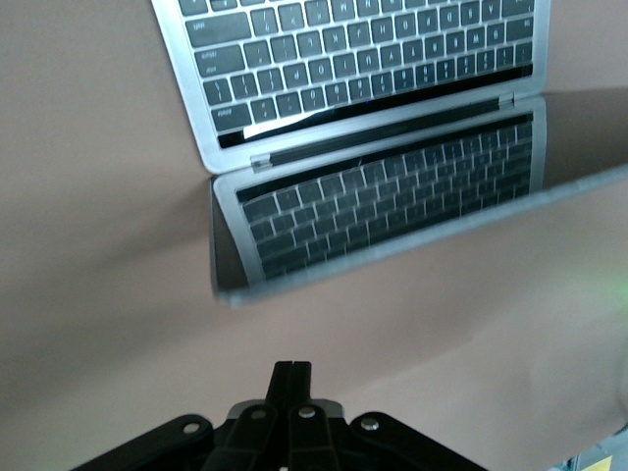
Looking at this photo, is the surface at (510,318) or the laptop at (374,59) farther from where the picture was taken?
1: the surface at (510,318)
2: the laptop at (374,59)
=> 1
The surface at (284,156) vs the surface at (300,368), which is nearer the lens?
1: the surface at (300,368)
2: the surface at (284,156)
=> 1
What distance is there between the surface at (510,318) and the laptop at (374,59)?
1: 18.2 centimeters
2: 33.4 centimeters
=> 2
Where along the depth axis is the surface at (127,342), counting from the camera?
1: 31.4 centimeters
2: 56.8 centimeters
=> 1
